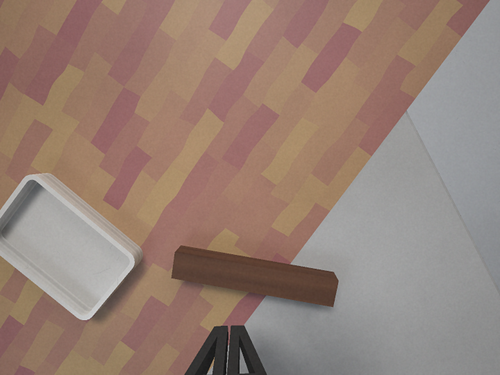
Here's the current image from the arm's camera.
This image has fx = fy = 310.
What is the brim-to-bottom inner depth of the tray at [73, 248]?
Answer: 8 millimetres.
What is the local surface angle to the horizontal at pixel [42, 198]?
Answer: 0 degrees.
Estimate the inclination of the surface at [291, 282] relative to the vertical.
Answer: 90 degrees.
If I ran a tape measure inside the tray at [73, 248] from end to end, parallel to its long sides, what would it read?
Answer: 64 millimetres.
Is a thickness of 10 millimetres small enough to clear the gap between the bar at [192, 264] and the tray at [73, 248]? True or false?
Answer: True.
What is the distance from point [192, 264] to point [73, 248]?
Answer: 67 millimetres.
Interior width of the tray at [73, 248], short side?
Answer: 41 millimetres.
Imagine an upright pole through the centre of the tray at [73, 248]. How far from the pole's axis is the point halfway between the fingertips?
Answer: 92 millimetres.
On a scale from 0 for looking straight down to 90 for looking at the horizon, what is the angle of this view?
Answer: 8 degrees.
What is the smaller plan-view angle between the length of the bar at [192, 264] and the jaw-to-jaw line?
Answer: 11 degrees.
